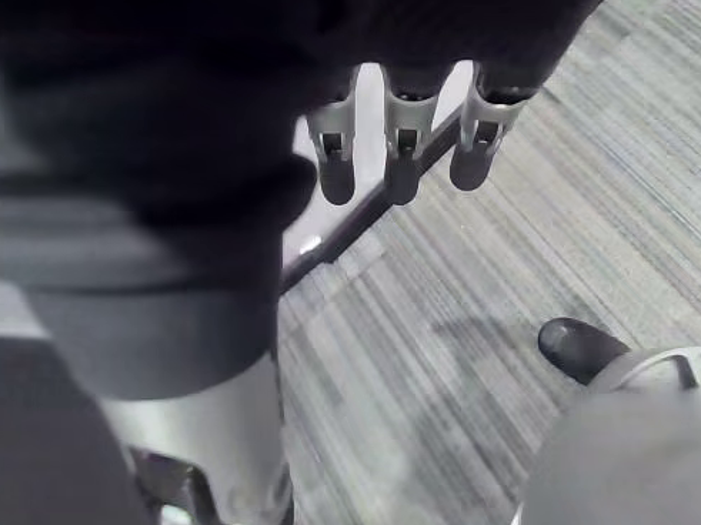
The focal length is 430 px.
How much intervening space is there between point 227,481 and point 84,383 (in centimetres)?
3.0

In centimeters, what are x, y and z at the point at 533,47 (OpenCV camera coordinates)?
(3.1, -3.6, 7.5)

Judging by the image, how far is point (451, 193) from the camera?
26.75 inches

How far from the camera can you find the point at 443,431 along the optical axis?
61.2 cm

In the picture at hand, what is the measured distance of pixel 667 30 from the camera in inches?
23.05

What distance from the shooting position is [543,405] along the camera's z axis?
56.0 cm

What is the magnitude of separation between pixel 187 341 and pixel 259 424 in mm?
25

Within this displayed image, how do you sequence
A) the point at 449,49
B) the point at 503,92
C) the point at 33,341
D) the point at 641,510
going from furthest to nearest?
the point at 33,341, the point at 641,510, the point at 503,92, the point at 449,49

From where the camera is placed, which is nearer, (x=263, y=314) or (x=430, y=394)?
(x=263, y=314)

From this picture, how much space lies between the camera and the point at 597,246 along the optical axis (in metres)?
0.571

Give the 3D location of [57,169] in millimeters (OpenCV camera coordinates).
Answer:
(-33, -10, 50)

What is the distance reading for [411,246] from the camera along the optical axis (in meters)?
0.692

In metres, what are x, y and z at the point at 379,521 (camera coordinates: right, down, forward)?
(0.043, 0.395, 0.628)

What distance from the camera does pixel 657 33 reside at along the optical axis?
1.937ft

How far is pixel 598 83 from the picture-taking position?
0.611m

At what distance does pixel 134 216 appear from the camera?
5.0cm

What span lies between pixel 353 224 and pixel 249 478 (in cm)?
65.3

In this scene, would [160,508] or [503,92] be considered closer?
[160,508]

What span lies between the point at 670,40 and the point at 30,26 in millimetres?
751

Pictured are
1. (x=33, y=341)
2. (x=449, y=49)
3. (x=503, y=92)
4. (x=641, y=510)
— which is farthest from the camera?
(x=33, y=341)

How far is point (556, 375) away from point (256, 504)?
570 mm

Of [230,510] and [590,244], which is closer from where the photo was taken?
[230,510]

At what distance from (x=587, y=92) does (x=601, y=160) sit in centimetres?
10.4
